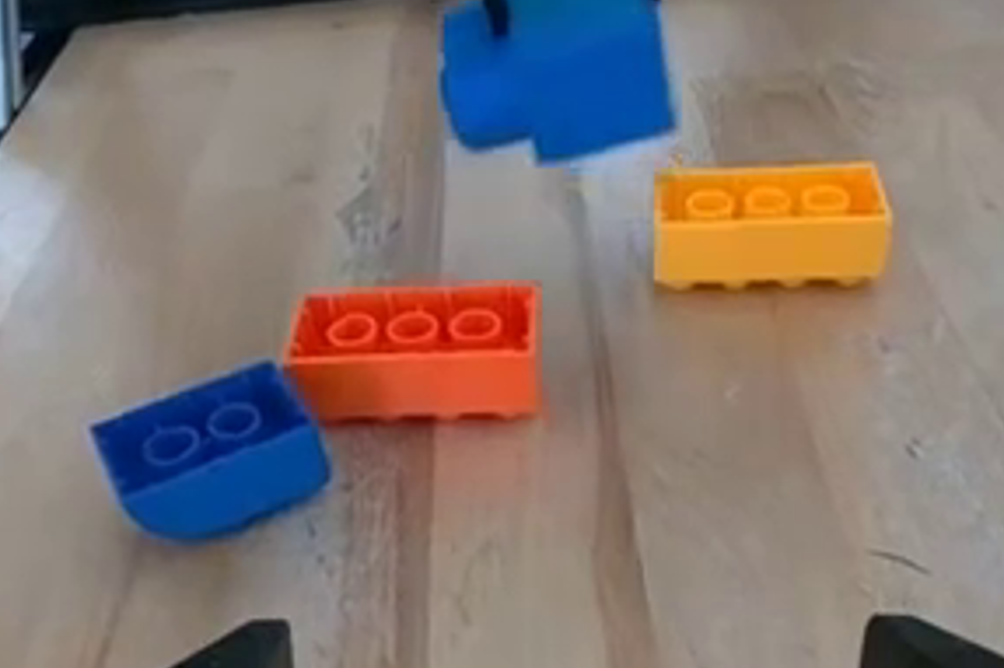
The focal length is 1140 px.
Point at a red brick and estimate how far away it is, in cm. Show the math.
Position in the image: (414, 351)
Opposite edges: (288, 355), (536, 349)
Size in pixels = √((536 − 288)² + (355 − 349)²) = 248 px
Real size ≈ 6.4 cm
Depth = focal length × real size ÷ size in pixels = 1140 × 6.4 ÷ 248 = 29.4 cm
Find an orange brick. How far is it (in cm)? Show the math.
Position in the image: (771, 229)
Opposite edges: (654, 228), (888, 222)
Size in pixels = √((888 − 654)² + (228 − 222)²) = 234 px
Real size ≈ 6.4 cm
Depth = focal length × real size ÷ size in pixels = 1140 × 6.4 ÷ 234 = 31.2 cm
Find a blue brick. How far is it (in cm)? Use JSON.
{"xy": [208, 452], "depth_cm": 27.2}
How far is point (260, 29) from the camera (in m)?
0.527
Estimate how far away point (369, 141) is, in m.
0.427
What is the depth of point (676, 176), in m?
0.335
